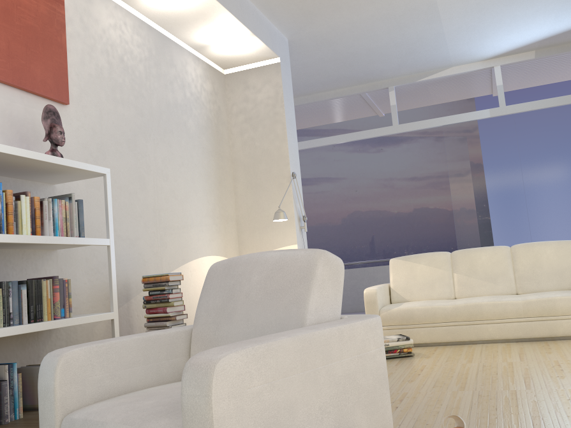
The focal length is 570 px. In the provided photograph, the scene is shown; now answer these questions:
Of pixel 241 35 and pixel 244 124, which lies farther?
pixel 244 124

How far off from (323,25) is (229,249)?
2.80 meters

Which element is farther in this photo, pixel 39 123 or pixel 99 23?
pixel 99 23

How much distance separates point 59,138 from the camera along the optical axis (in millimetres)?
3543

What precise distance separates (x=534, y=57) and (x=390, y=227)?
21.6ft

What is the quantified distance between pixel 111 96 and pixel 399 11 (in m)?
3.45

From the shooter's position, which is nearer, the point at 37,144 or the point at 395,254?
the point at 37,144

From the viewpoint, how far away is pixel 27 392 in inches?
122

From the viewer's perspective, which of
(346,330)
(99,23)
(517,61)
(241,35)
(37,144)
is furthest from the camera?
(517,61)

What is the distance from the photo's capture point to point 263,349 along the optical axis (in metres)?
1.58

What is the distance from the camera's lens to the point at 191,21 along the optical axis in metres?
5.40

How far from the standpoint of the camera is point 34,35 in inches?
151

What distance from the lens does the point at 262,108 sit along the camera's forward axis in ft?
21.3

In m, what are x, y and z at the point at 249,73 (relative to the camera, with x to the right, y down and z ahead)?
(-0.42, -1.63, 6.57)

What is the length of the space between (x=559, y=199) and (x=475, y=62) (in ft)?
7.51

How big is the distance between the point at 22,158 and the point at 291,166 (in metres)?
3.61

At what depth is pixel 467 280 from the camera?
554cm

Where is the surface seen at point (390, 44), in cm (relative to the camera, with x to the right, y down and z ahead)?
(136, -218, 724)

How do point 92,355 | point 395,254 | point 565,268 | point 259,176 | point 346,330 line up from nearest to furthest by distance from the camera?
1. point 346,330
2. point 92,355
3. point 565,268
4. point 259,176
5. point 395,254

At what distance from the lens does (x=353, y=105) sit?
31.1 feet

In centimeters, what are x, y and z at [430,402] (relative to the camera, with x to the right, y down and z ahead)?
(79, 103, 307)

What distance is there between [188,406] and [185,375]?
77 mm

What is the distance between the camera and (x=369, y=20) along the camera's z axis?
21.2ft
